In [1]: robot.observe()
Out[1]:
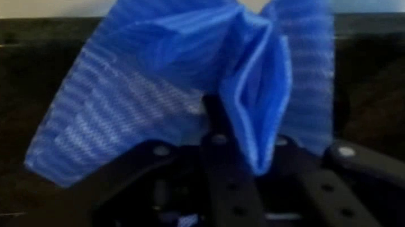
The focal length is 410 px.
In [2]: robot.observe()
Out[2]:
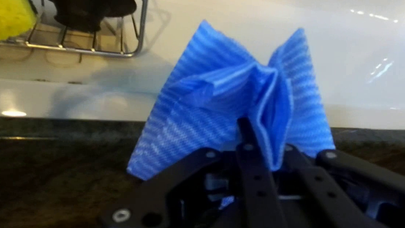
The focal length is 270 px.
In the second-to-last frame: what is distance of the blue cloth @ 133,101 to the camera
15.0 centimetres
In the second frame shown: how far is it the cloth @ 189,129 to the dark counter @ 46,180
12.9 centimetres
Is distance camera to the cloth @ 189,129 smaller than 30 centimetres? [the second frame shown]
Yep
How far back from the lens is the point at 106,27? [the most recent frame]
24.7 centimetres
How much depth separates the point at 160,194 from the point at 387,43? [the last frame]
29.5 centimetres
